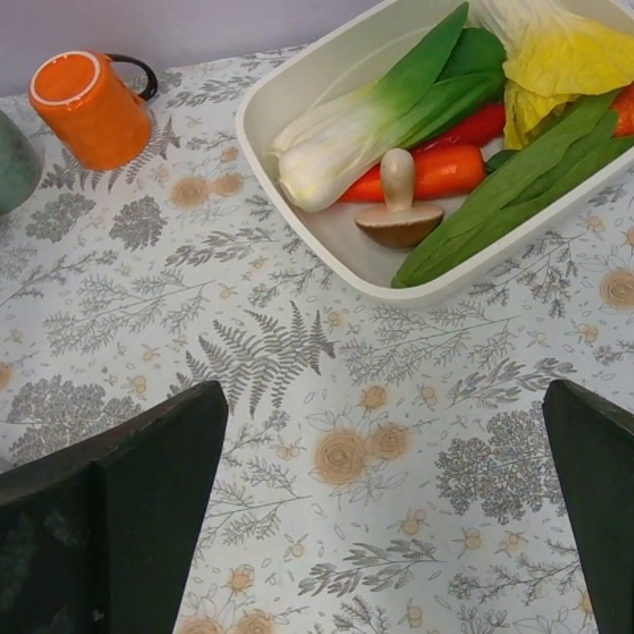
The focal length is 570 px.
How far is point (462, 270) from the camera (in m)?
0.426
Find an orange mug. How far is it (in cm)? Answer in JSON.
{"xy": [91, 111], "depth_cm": 54.3}
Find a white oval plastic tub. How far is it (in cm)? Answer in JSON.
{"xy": [355, 53], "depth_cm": 55.4}
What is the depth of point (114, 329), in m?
0.530
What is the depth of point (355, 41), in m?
0.546
